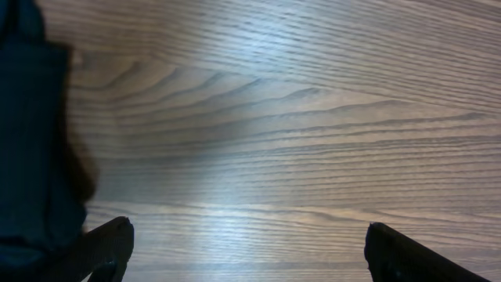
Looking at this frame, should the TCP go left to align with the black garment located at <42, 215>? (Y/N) Y.
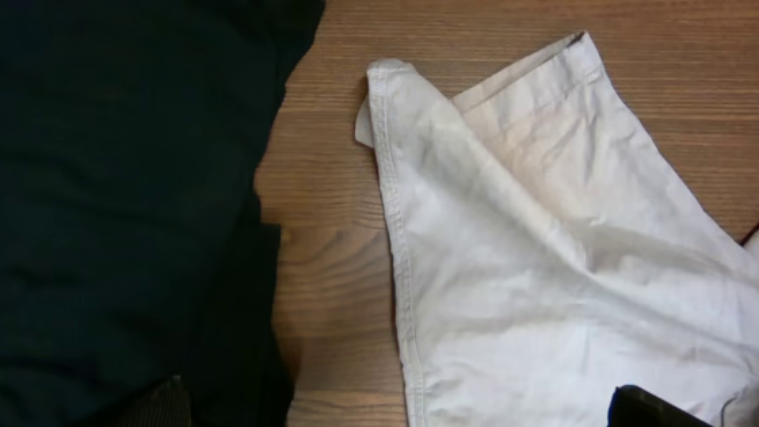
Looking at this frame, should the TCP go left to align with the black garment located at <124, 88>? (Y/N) Y.
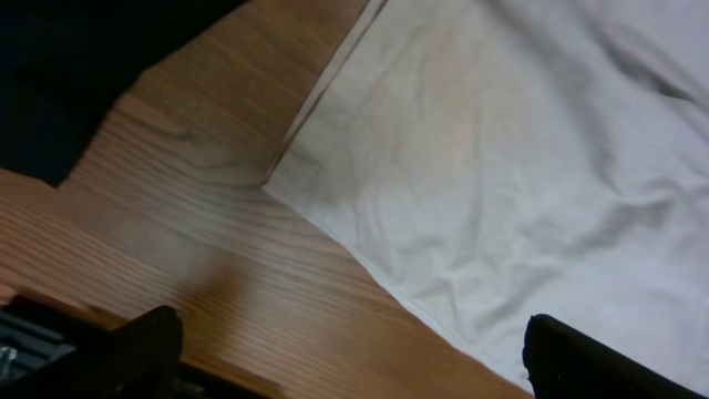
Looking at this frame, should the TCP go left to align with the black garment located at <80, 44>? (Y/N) Y.
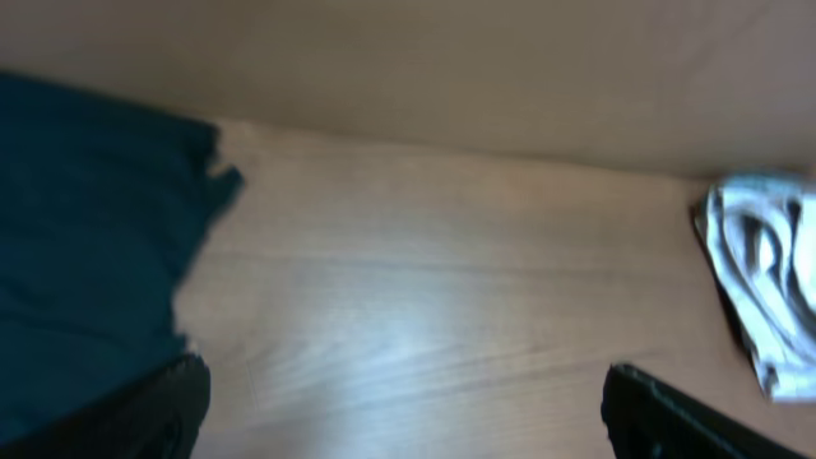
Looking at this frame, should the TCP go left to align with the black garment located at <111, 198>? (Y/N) Y.
